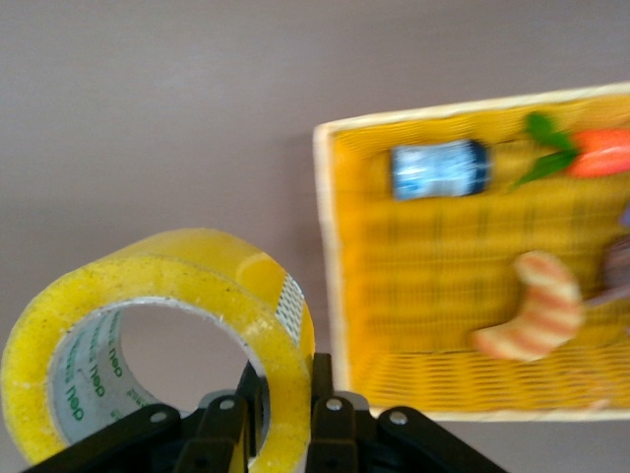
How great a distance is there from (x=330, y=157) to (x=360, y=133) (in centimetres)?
3.2

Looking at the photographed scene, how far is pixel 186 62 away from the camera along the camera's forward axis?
0.356 metres

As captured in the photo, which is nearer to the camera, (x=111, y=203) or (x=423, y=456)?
(x=423, y=456)

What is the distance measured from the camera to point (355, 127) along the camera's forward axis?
0.297m

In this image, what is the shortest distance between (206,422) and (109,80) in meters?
0.371

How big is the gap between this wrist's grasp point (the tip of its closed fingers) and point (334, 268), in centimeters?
17.3

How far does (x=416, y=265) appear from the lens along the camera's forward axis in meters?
0.385

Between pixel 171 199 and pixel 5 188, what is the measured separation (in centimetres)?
18.5

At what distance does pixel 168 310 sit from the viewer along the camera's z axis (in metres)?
0.424

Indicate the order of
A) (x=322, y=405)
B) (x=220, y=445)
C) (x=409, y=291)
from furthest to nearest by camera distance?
(x=409, y=291)
(x=322, y=405)
(x=220, y=445)

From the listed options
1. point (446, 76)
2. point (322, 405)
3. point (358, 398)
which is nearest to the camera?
point (322, 405)

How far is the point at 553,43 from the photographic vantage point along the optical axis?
0.328 m

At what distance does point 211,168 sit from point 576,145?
1.081 feet

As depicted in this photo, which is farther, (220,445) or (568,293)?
(568,293)

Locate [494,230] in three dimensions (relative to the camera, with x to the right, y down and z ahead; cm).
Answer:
(17.3, -0.8, 37.0)

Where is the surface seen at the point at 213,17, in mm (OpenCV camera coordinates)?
(-95, -201, 344)

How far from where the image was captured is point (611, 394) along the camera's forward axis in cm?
35.3

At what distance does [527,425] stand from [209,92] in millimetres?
491

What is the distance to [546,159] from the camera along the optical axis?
335 millimetres

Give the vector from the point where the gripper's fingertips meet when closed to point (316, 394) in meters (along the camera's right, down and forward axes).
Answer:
(0.010, -0.008, -0.038)

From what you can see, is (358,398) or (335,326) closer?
(358,398)

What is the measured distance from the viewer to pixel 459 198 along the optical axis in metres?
0.364

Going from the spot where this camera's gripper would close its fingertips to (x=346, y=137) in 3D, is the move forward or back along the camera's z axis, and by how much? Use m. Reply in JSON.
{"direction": "forward", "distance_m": 0.147}

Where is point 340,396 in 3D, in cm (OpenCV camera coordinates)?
(0.7, 5.0, 12.1)

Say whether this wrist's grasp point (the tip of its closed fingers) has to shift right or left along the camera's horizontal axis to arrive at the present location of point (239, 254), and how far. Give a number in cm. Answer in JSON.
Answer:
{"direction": "left", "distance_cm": 1.8}

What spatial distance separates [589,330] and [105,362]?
43.5 cm

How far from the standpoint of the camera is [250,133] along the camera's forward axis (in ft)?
1.205
